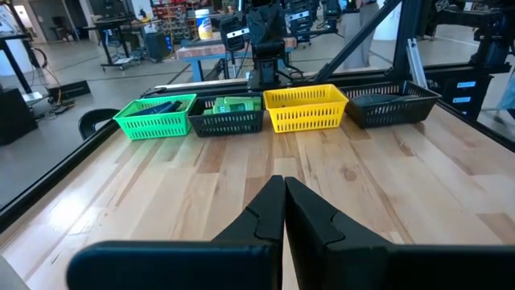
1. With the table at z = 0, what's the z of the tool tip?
16.9 centimetres.
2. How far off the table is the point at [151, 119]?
4.2 centimetres.
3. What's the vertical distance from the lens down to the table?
24.2 centimetres.
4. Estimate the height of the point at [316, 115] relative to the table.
3.0 centimetres.
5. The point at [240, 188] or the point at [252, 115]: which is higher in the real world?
The point at [252, 115].
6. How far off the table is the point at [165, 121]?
3.4 centimetres.
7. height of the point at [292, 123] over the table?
1.7 centimetres.
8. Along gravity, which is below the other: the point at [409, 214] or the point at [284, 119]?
The point at [409, 214].
